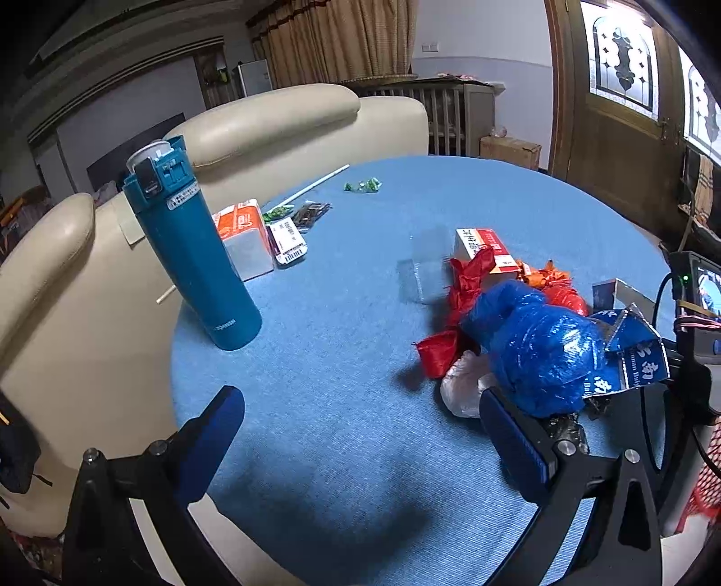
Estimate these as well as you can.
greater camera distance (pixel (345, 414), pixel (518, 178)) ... pixel (518, 178)
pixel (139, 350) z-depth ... 48 centimeters
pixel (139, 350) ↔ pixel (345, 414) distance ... 56 centimeters
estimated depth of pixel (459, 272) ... 23 centimeters
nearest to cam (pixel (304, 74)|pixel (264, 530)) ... pixel (264, 530)
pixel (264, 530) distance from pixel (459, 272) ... 26 centimeters
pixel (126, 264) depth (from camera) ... 40 centimeters
